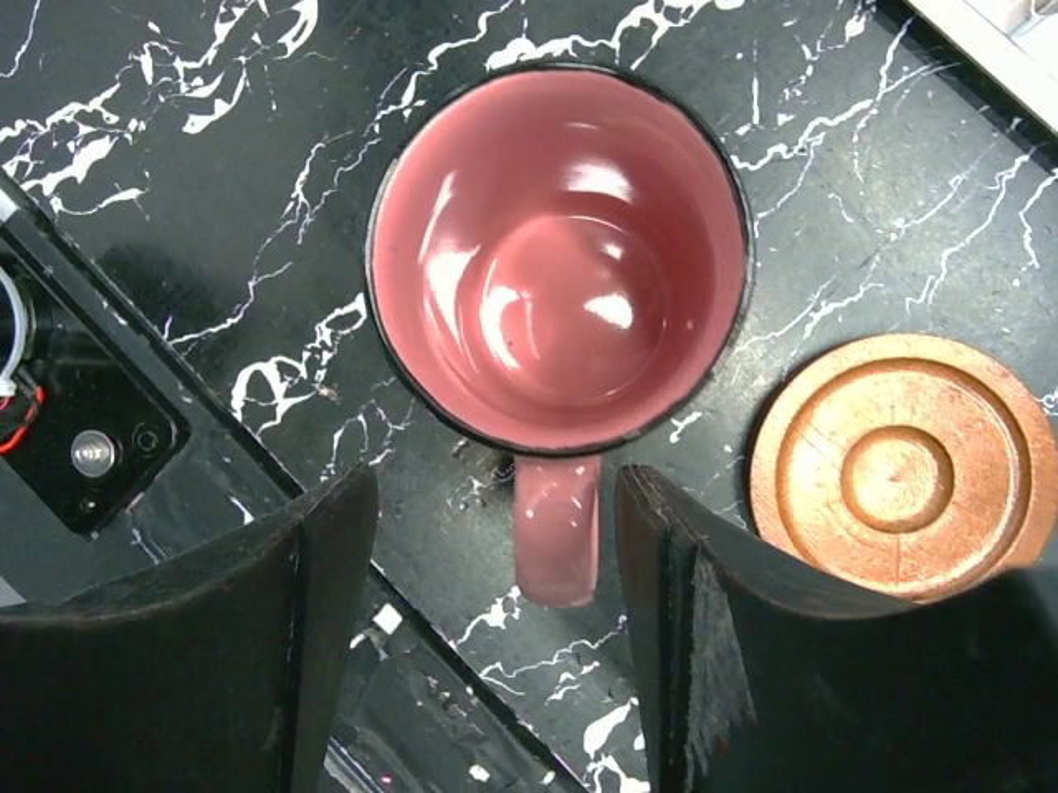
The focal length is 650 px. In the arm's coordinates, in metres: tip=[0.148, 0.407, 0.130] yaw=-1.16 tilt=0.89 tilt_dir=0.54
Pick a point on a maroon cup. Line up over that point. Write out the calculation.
Maroon cup: pixel (559, 232)
Where the gripper would land: (501, 471)
Offset right in the image ≈ 0.012 m
Offset up in the image ≈ 0.061 m
Image right, in the arm's axes = (cos(yaw), sin(yaw)) = (cos(-1.16), sin(-1.16)) = (0.399, -0.917)
Image up, in the arm's axes = (-sin(yaw), cos(yaw)) = (0.917, 0.399)
Move = offset right × image right + offset up × image up = 0.012 × (0.399, -0.917) + 0.061 × (0.917, 0.399) = (0.061, 0.013) m
New position = tip + move = (0.148, 0.407) + (0.061, 0.013) = (0.209, 0.420) m
Length of the move = √(0.061² + 0.013²) = 0.062 m
Lined up before the move (within 0.02 m)? 0.062 ≥ 0.02, so no
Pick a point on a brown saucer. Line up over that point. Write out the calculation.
Brown saucer: pixel (905, 463)
Where the gripper would land: (501, 471)
Offset right in the image ≈ 0.135 m
Offset up in the image ≈ -0.006 m
Image right, in the arm's axes = (cos(yaw), sin(yaw)) = (cos(-1.16), sin(-1.16)) = (0.399, -0.917)
Image up, in the arm's axes = (-sin(yaw), cos(yaw)) = (0.917, 0.399)
Move = offset right × image right + offset up × image up = 0.135 × (0.399, -0.917) + (-0.006) × (0.917, 0.399) = (0.048, -0.126) m
New position = tip + move = (0.148, 0.407) + (0.048, -0.126) = (0.196, 0.281) m
Length of the move = √(0.048² + (-0.126)²) = 0.135 m
Lined up before the move (within 0.02 m)? 0.135 ≥ 0.02, so no
